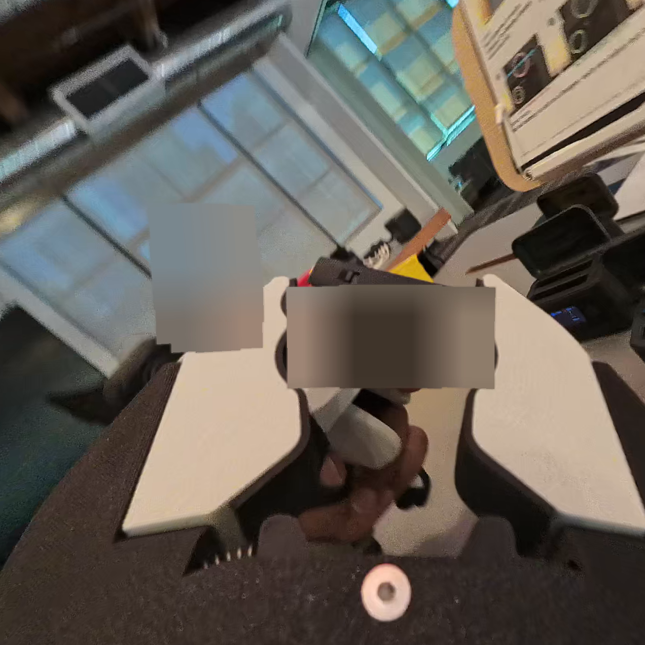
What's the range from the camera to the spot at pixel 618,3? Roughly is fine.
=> I'd say 27 cm.
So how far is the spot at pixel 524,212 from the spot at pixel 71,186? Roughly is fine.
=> Somewhere around 429 cm.
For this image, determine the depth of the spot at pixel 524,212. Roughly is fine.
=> It's 69 cm away.
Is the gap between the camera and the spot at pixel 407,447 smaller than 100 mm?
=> Nope
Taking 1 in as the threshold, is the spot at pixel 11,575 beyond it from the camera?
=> Yep
